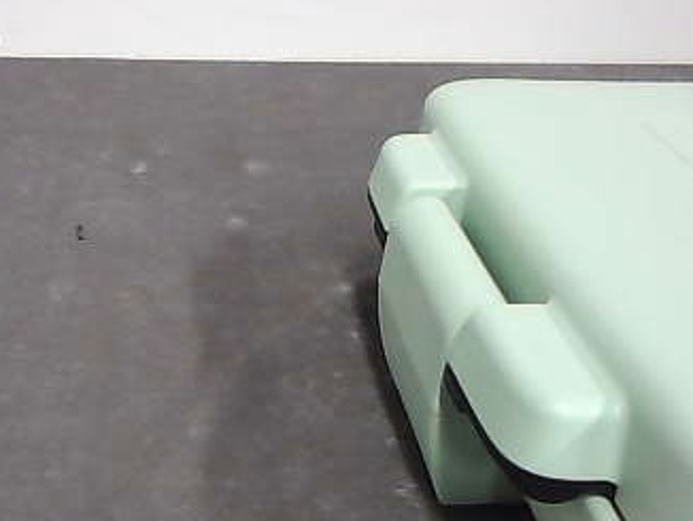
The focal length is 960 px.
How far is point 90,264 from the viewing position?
1.377ft

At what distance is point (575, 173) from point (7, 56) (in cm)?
48.2

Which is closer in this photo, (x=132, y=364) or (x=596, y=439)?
(x=596, y=439)

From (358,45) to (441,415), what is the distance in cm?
48.3

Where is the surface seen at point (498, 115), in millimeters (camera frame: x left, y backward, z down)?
(-54, -367, -52)

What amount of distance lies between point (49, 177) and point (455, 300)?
294 millimetres

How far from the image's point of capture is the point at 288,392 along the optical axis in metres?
0.351

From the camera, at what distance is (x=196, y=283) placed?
0.415m

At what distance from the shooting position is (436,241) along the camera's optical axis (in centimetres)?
30.8

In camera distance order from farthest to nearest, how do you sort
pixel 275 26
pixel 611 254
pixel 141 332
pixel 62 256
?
1. pixel 275 26
2. pixel 62 256
3. pixel 141 332
4. pixel 611 254

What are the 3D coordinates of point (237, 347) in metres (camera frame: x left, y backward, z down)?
(0.042, -0.374, 0.034)

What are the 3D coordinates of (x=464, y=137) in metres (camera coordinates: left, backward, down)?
(-0.041, -0.354, -0.043)

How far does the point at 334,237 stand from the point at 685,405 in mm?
265

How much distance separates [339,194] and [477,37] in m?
0.280

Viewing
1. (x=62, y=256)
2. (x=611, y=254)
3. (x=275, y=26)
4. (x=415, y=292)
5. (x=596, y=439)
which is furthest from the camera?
(x=275, y=26)

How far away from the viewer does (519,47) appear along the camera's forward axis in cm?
75.1

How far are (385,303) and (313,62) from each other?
39.7cm

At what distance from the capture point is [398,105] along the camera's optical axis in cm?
64.2

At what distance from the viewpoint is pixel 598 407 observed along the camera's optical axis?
0.742 feet

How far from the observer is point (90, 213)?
0.465m

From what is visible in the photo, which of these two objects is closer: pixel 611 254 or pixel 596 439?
pixel 596 439

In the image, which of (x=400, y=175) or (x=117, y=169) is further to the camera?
(x=117, y=169)

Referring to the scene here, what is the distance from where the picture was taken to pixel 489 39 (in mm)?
744
